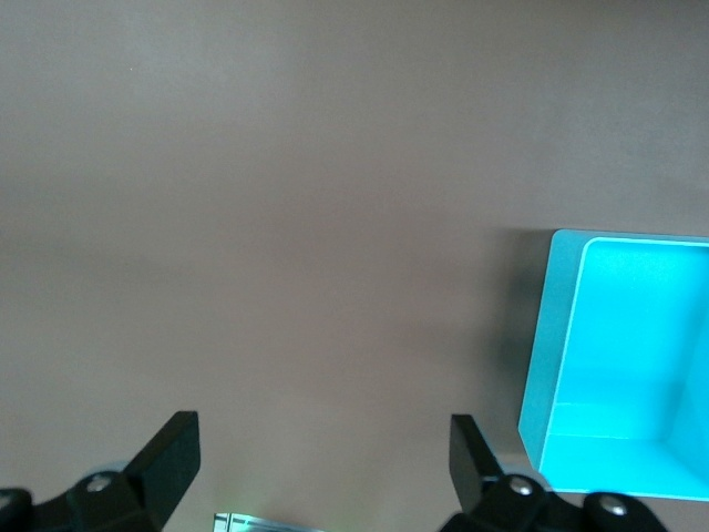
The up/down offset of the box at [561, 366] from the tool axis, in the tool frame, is 8.9 cm down.
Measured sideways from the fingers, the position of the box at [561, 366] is 24.6 cm right.
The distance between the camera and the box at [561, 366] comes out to 48.6 cm.
